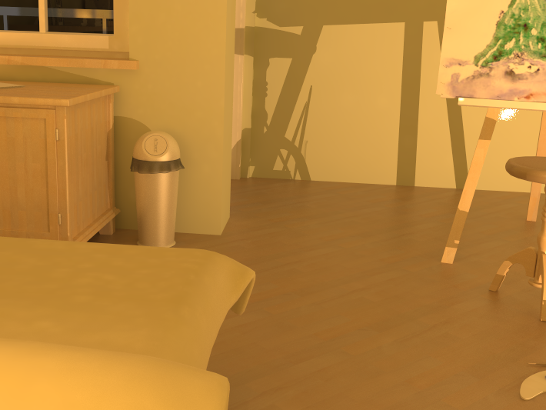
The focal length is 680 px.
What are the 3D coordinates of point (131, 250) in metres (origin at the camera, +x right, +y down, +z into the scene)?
(-0.37, 0.12, 1.78)

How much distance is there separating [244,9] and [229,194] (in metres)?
1.40

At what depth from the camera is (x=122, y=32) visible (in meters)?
3.30

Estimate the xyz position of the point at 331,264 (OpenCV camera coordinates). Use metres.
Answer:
(0.26, 0.26, 3.04)

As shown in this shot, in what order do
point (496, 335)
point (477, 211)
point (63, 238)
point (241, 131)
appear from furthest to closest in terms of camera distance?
point (241, 131) > point (477, 211) > point (63, 238) > point (496, 335)

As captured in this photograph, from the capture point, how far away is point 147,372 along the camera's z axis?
3.48ft

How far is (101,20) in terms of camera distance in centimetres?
332

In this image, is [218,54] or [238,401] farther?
[218,54]

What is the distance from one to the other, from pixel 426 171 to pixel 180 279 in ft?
10.9

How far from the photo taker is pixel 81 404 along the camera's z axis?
1012 millimetres

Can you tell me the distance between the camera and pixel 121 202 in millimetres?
3382

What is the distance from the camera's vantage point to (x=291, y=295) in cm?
266

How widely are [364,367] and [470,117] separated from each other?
283 centimetres

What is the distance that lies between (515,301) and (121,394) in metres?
2.07

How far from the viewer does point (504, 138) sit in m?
4.56

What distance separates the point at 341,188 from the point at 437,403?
2.65 m

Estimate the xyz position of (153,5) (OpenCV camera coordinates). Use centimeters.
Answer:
(-56, -93, 313)

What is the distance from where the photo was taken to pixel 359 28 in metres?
4.44

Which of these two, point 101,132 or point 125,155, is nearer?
point 101,132

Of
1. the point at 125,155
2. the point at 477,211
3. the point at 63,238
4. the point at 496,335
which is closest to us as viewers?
the point at 496,335

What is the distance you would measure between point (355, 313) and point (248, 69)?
95.7 inches

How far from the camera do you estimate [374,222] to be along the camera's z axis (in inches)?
147

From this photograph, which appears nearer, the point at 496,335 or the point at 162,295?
the point at 162,295
